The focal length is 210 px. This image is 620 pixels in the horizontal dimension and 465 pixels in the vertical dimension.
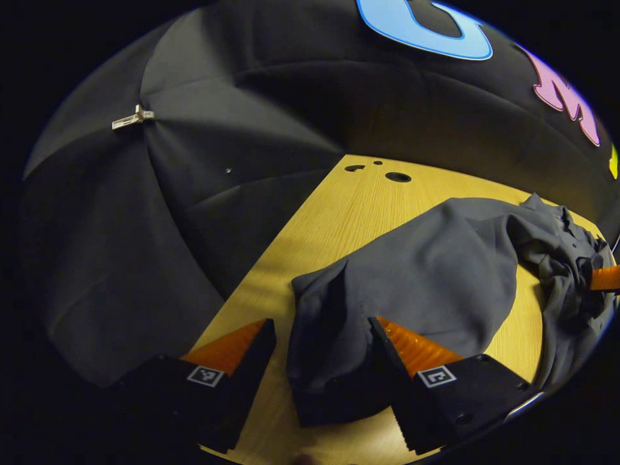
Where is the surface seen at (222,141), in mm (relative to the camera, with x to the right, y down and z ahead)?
(-189, -220, 376)

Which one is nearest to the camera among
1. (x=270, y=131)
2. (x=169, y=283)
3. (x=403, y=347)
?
(x=403, y=347)

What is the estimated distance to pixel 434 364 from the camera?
0.066 metres

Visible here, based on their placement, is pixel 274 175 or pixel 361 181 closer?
pixel 361 181

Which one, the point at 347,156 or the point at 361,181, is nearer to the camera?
the point at 361,181

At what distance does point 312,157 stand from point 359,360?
0.464 metres

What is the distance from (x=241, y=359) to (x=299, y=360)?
0.051 m

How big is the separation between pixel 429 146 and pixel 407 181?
0.147 metres

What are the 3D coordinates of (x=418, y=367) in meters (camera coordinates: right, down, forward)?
(0.049, 0.071, 0.067)

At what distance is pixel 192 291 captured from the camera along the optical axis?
0.389 meters

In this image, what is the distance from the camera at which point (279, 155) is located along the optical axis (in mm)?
442

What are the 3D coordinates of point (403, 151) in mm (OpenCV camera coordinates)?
(219, -223, 424)

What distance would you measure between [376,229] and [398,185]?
160 millimetres

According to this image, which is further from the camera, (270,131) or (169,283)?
(270,131)

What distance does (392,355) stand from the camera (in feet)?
0.270

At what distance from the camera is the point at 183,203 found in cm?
38.2

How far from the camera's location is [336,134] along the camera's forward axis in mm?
429

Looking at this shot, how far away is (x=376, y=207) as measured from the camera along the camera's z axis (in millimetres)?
284

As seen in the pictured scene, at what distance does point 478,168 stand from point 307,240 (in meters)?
0.478

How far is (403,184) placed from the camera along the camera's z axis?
13.62 inches

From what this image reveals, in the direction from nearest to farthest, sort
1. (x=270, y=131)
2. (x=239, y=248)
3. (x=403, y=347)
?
1. (x=403, y=347)
2. (x=270, y=131)
3. (x=239, y=248)

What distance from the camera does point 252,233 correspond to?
1.589 ft

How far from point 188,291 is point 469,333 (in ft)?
1.573
